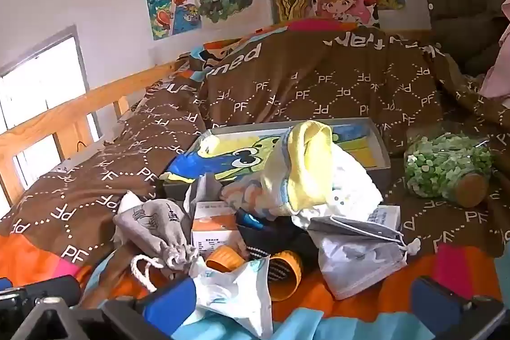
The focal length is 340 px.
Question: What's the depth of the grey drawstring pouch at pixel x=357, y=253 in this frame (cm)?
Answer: ~32.6 cm

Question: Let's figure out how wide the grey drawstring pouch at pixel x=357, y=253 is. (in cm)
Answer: ~8.6 cm

